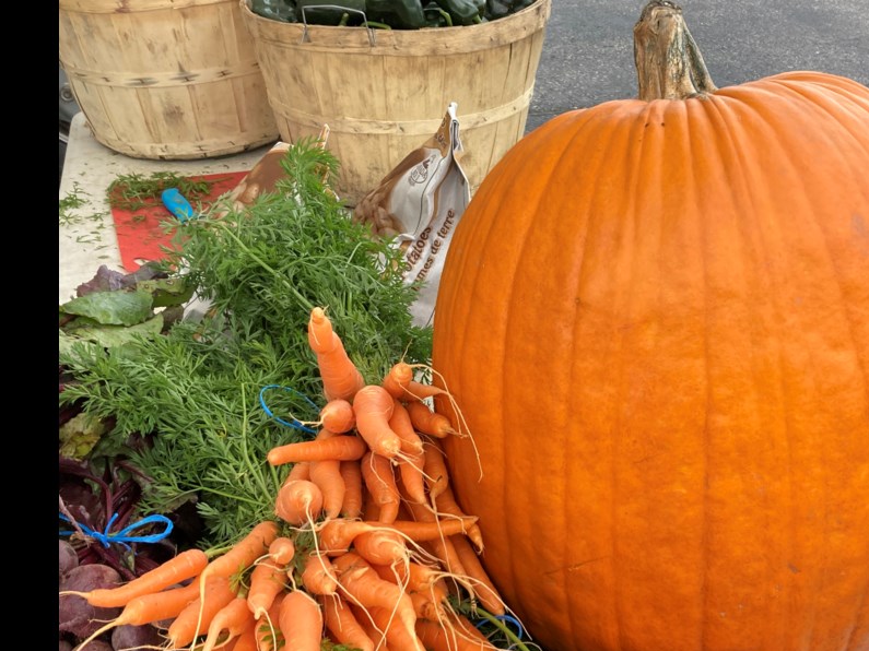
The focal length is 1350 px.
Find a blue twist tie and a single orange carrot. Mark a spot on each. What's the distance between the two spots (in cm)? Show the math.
Blue twist tie: at (125, 531), depth: about 103.5 cm
Single orange carrot: at (148, 580), depth: about 94.7 cm
Difference in the image plane: about 4.8 cm
Depth difference = 103.5 - 94.7 = 8.8 cm
Straight-line distance = sqrt(difference in the image plane^2 + depth difference^2) = sqrt(4.8^2 + 8.8^2) = 10.0 cm
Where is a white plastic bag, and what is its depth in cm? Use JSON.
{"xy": [421, 211], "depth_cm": 139.9}
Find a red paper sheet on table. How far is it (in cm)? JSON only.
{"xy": [151, 220], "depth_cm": 181.8}
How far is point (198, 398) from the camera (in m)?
1.071
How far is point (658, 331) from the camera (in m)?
0.895
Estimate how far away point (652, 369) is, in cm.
89.9
